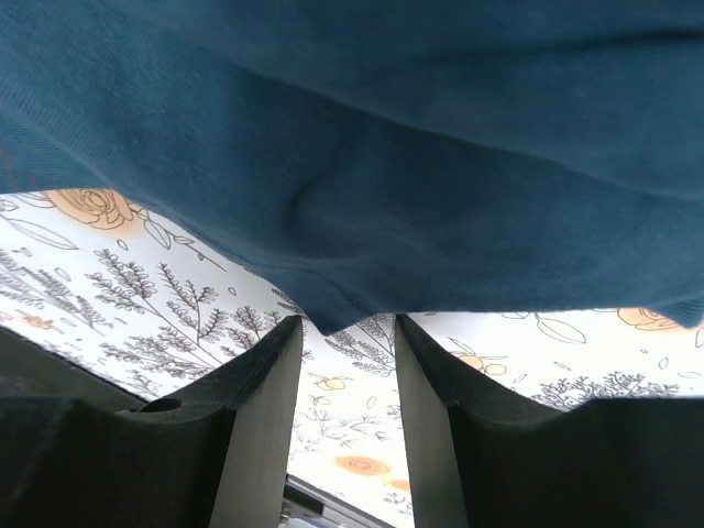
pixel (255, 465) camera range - 3.1 in.
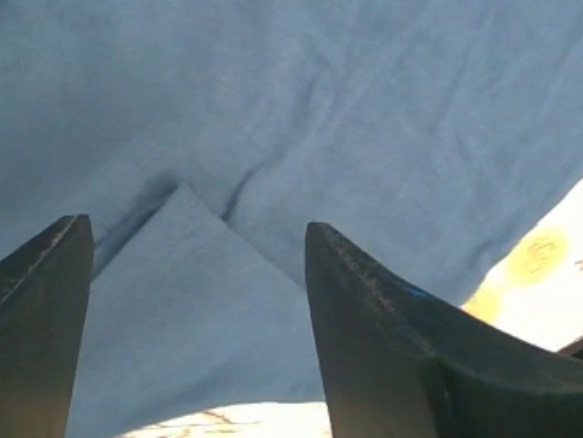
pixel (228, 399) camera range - 9.8 in.
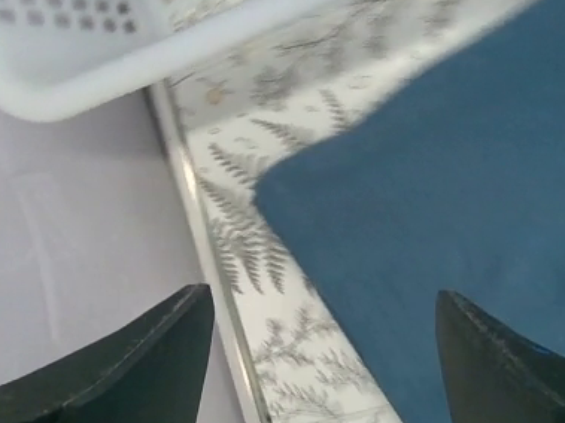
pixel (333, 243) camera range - 12.2 in.
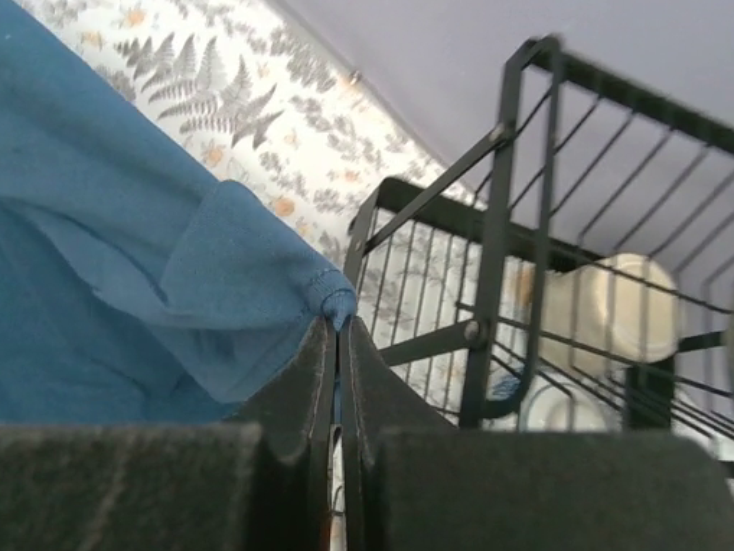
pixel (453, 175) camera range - 11.8 in.
